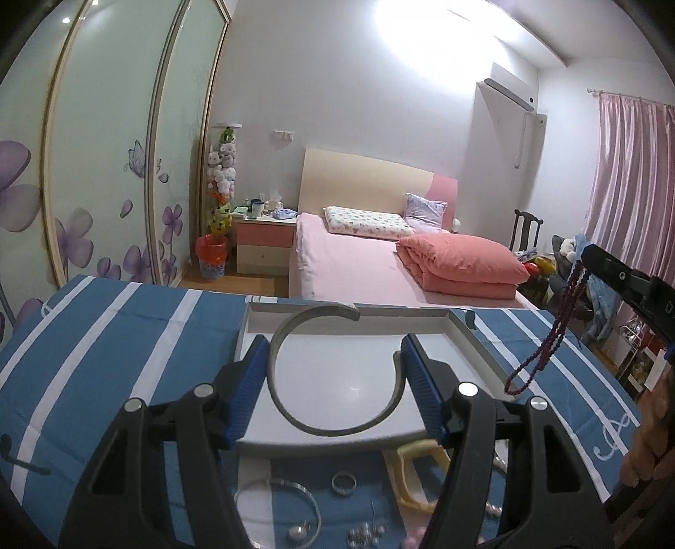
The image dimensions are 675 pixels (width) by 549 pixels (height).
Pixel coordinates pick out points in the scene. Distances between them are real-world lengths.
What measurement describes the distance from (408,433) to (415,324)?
0.227 metres

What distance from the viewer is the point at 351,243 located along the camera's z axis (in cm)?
171.0

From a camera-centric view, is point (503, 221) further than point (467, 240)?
Yes

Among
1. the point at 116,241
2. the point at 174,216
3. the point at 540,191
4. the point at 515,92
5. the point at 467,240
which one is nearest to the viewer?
the point at 116,241

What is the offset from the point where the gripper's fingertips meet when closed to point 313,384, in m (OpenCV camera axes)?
(-0.026, 0.087, 0.144)

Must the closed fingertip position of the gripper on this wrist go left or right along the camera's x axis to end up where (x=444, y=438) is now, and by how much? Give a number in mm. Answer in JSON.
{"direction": "right", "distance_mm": 31}

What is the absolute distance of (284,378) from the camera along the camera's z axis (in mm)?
274

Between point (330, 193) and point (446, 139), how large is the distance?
4.179ft

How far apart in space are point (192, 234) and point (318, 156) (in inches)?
49.35

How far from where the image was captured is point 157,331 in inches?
11.41

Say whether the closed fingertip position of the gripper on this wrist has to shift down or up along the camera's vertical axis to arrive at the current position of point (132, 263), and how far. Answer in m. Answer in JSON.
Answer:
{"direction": "up", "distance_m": 0.101}

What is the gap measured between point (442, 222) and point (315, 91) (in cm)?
168.4

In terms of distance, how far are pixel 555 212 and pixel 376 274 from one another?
7.677 feet

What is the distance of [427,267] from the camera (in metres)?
1.272

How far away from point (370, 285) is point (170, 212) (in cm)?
139.1

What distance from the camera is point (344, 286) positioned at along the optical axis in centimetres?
117.7

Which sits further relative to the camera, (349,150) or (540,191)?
(540,191)

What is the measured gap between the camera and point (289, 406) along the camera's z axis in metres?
0.240

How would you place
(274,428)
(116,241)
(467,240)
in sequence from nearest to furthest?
(274,428), (116,241), (467,240)

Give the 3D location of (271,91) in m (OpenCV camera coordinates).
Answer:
(-0.545, -1.529, 1.715)

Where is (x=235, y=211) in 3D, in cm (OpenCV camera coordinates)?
(-80.3, -50.7, 191.4)

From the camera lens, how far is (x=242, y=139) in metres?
1.856

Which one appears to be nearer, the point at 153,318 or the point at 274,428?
the point at 274,428

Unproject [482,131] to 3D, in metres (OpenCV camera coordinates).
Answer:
(1.532, -1.511, 2.098)

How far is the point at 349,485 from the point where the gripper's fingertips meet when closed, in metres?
0.150

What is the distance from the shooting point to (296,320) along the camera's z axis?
133 millimetres

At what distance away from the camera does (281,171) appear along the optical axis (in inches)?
80.28
